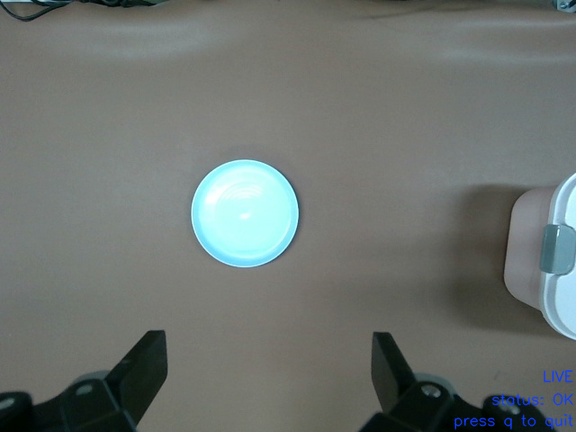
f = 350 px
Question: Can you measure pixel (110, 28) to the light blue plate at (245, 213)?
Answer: 41.1cm

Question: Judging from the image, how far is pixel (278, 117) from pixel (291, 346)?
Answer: 40.9cm

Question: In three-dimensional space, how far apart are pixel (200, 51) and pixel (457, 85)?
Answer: 45.8cm

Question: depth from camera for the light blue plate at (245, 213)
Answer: 61.1cm

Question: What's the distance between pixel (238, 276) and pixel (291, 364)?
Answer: 18.3cm

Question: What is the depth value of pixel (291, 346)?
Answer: 62.3cm

